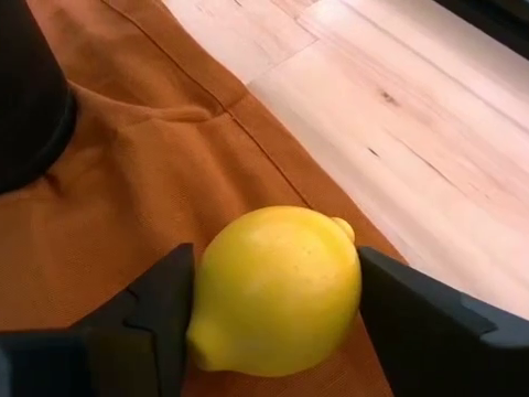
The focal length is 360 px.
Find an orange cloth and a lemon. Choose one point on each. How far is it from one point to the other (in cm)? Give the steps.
Orange cloth: at (181, 158), depth ≈ 13.5 cm
Lemon: at (277, 277), depth ≈ 8.8 cm
Offset in the image plane ≈ 4.7 cm
Depth offset = 13.5 − 8.8 = 4.7 cm
Total distance = √(offset in the image plane² + depth offset²) = √(4.7² + 4.7²) = 6.6 cm
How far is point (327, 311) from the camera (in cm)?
8.9
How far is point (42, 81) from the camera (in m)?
0.121
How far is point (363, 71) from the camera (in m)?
0.163
